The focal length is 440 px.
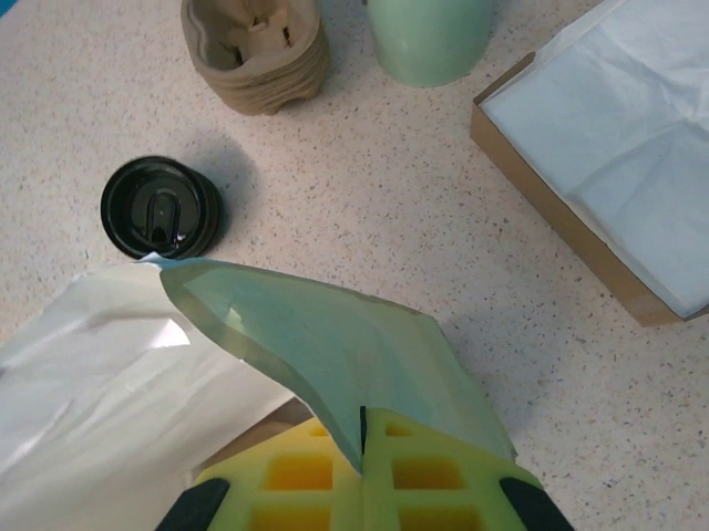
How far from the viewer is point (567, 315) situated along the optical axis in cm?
33.2

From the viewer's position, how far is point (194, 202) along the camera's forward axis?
37.2 cm

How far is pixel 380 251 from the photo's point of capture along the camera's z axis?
0.37 m

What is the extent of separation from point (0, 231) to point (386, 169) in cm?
42.2

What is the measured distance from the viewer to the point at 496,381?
13.17 inches

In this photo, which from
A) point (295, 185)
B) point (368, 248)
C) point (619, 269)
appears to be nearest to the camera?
point (619, 269)

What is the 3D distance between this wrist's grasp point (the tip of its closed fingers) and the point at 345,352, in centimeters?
1.7

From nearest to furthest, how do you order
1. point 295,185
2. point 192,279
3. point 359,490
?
1. point 359,490
2. point 192,279
3. point 295,185

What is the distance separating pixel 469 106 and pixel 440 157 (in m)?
0.05

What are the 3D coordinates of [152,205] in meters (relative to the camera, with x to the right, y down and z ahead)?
(-0.178, -0.057, 0.377)

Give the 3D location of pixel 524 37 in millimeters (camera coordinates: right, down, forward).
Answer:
(149, -207, 380)

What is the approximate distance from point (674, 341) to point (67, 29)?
2.246ft

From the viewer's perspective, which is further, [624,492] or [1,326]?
[1,326]

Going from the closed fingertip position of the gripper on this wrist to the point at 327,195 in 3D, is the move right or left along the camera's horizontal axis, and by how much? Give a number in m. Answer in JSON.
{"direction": "left", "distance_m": 0.027}

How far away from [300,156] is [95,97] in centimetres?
25.7

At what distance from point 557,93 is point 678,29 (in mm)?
91

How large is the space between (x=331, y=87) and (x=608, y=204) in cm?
26.2

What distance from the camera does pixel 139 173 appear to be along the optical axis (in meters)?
0.36

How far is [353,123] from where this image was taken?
0.40 m

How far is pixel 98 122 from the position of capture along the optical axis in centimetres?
46.4

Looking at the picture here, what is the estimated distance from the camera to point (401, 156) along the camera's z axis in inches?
15.12

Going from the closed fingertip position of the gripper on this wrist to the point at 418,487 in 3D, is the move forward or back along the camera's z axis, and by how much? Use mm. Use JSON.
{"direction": "back", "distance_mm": 21}

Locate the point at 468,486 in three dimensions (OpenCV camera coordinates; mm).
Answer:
(16, 31, 62)

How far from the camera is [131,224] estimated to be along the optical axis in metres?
0.38

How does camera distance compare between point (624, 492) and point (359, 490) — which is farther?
point (624, 492)

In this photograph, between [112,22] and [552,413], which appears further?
[112,22]

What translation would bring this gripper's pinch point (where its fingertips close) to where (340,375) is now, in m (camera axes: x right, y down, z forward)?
(-0.005, -0.013, -0.005)
